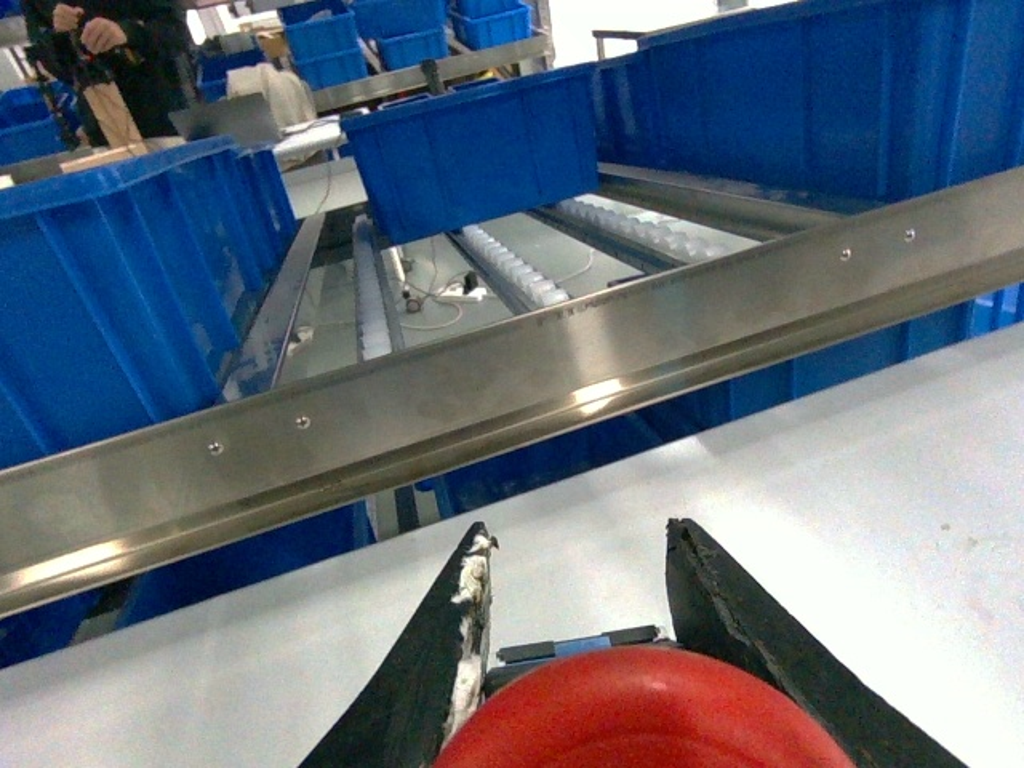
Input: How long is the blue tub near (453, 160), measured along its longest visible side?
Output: ~0.321 m
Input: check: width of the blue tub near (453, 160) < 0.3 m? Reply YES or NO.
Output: YES
